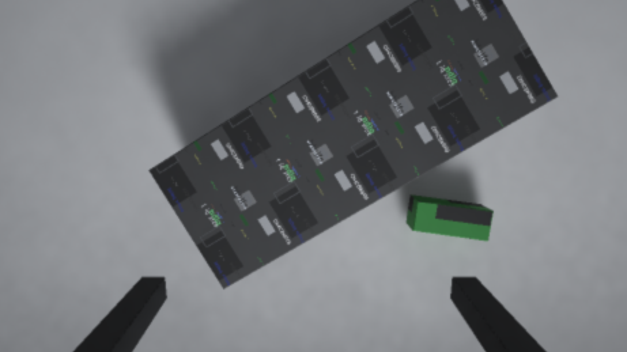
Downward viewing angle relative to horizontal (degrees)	81 degrees
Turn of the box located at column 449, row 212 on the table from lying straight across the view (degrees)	7 degrees
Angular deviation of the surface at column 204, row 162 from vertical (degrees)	90 degrees
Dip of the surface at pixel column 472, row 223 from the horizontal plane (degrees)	0 degrees
